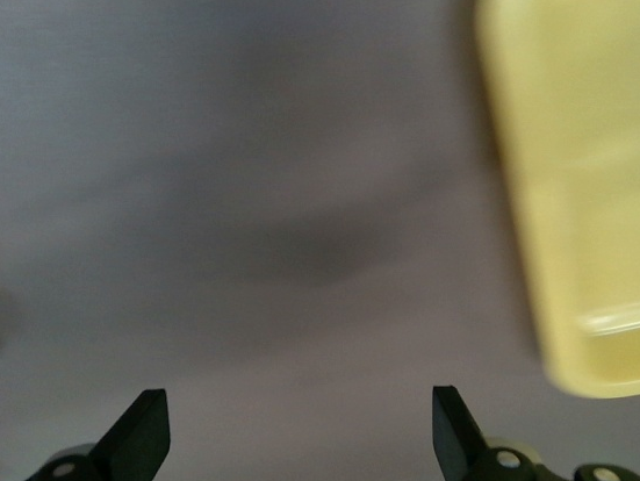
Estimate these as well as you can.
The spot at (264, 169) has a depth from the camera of 22cm.
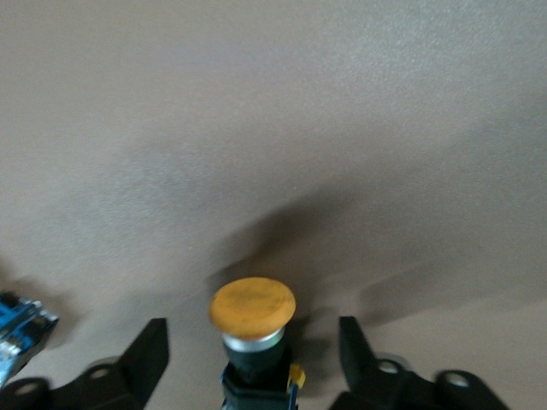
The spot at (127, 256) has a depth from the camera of 18cm.
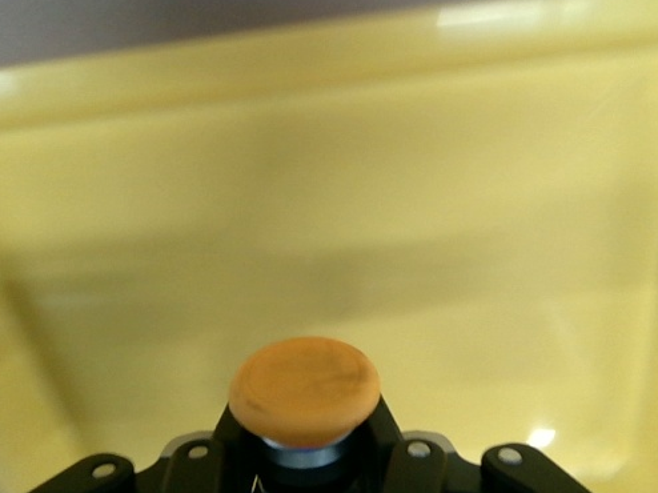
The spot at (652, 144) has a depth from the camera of 19cm.
